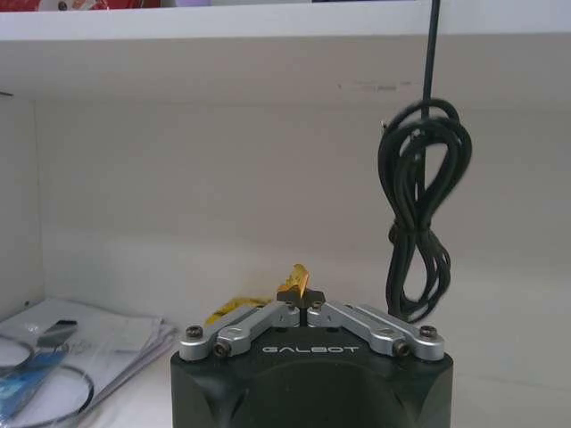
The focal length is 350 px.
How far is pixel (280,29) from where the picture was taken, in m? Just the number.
0.199

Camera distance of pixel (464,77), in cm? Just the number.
25.9

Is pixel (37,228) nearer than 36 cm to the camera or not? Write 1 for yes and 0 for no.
0

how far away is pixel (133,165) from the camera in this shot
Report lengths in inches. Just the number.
19.3

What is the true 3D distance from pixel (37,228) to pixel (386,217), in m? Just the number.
0.514

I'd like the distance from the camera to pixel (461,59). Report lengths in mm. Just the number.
220

